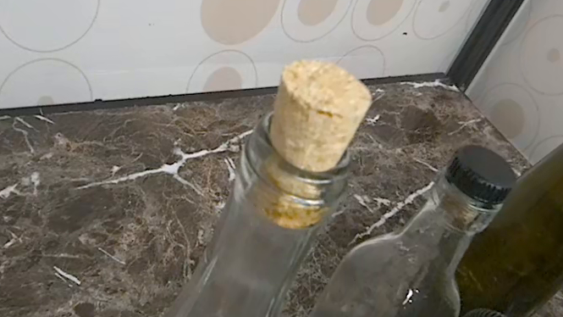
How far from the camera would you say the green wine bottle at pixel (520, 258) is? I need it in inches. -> 16.0 in
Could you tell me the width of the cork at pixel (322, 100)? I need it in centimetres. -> 2.0 cm
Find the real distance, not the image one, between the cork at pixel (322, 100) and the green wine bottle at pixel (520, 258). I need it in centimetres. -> 34.2 cm
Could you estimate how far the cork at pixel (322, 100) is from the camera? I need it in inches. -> 5.2 in
